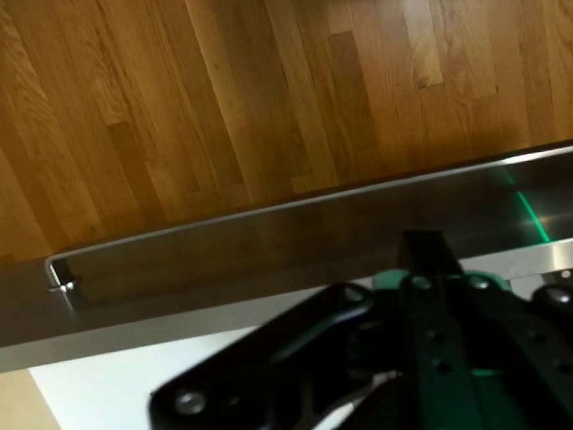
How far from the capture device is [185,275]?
36.5cm

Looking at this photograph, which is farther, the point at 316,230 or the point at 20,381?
the point at 20,381

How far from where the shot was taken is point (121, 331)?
1.071 ft

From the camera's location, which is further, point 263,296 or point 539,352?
point 263,296

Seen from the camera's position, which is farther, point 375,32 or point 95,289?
point 375,32

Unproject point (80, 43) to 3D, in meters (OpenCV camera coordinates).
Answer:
(-0.468, -0.393, 1.157)

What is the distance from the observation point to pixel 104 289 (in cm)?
38.8

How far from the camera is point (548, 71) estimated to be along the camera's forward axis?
39.66 inches

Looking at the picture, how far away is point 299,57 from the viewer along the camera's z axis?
42.59 inches

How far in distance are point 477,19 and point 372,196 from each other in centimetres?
78.6

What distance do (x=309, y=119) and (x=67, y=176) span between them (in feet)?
2.095

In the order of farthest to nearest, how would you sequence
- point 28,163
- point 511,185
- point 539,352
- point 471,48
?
point 28,163 → point 471,48 → point 511,185 → point 539,352

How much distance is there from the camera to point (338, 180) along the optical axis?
3.835 feet

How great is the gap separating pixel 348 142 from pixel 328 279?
86.9cm

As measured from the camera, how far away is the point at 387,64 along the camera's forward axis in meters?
1.056

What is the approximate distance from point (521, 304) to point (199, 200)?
3.840 feet

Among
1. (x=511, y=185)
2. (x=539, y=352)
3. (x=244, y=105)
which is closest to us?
(x=539, y=352)

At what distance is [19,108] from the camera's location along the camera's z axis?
48.93 inches

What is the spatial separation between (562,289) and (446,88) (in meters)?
1.027

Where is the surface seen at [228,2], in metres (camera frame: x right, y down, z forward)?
(-0.123, -0.461, 1.065)

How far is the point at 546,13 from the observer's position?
0.969m

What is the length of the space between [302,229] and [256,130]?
2.665 ft

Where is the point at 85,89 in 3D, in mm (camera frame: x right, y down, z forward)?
(-471, -298, 1195)
